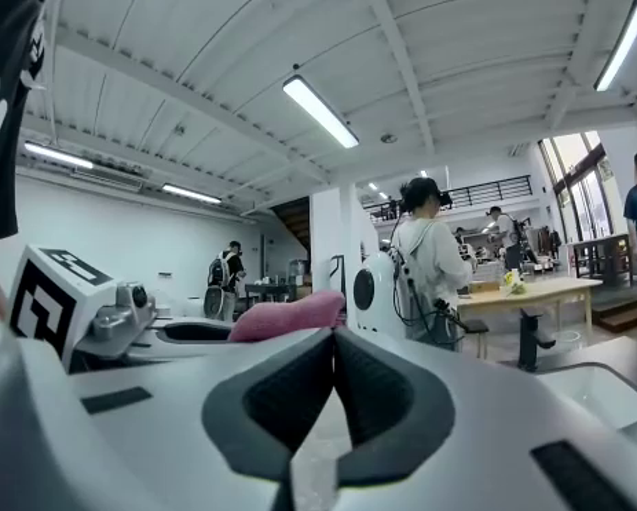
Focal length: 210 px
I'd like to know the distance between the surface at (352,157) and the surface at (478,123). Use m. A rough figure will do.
Straight line: 2.01 meters.
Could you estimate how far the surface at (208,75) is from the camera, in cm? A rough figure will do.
It's roughly 141 centimeters from the lens.
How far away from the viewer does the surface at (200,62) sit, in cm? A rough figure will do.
Somewhere near 125 centimeters.
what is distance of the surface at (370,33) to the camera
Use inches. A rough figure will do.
The depth is 42 inches.
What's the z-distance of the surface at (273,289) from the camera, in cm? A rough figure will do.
I'd say 382 centimeters.
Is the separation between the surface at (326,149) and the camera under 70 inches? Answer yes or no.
no
